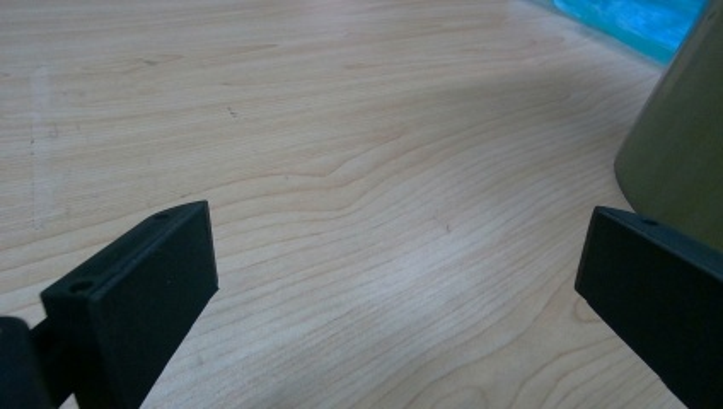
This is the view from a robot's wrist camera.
1. distance from camera to the green pot located at (681,145) in centimetres?
The camera is 17.1 cm from the green pot located at (681,145).
2. Tell me which of the point at (679,159) and the point at (529,377) is more distant from the lens.
the point at (679,159)
3. Of the point at (396,312) and the point at (150,87), which has the smaller depth?
The nearer one is the point at (396,312).
4. Which one is closer up, the point at (19,133) or the point at (231,365)?
The point at (231,365) is closer to the camera.
